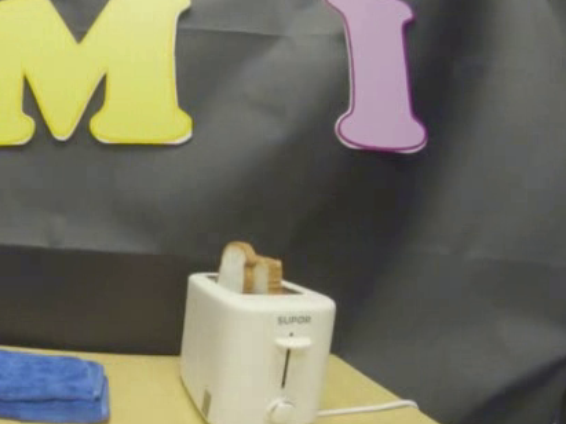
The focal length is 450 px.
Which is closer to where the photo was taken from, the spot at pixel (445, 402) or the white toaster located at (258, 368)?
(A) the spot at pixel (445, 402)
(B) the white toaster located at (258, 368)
B
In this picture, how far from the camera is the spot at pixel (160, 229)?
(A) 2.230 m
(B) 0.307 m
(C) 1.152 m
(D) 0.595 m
D
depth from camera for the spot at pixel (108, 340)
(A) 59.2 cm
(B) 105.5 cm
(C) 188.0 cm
A
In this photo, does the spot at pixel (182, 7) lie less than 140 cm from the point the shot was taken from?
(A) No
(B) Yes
B
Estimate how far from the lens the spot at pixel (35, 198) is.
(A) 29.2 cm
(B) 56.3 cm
B
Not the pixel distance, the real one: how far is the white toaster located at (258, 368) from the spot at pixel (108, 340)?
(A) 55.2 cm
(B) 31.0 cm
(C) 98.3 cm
B
